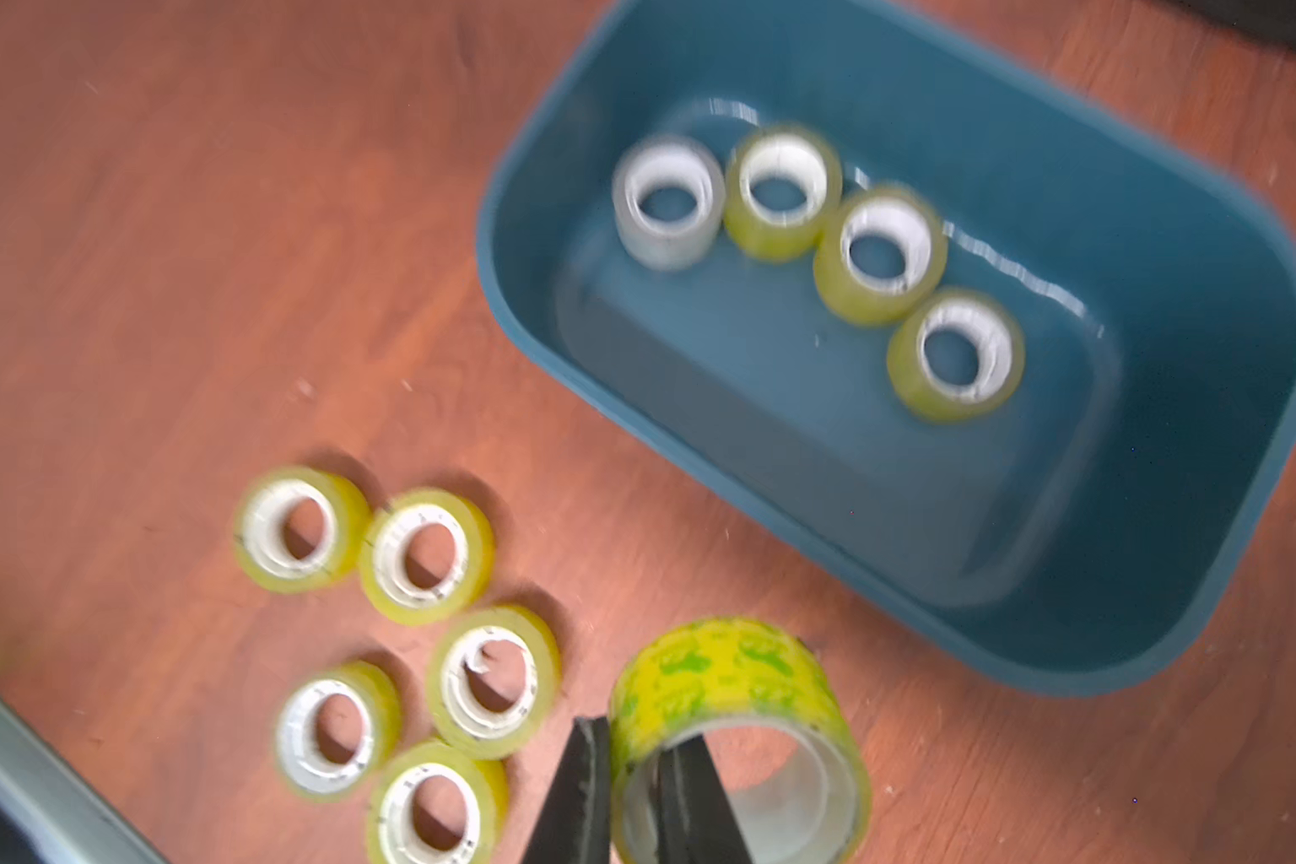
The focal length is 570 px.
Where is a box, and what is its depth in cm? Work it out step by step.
Pixel: (1275, 423)
Edge pixels: (558, 79), (1257, 523)
Size in pixels = √((1257 − 558)² + (523 − 79)²) = 828 px
Actual size ≈ 24.7 cm
Distance = focal length × actual size ÷ size in pixels = 570 × 24.7 ÷ 828 = 17.0 cm
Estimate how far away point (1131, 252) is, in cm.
20.7
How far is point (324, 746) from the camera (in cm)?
22.3
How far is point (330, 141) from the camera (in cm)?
26.8
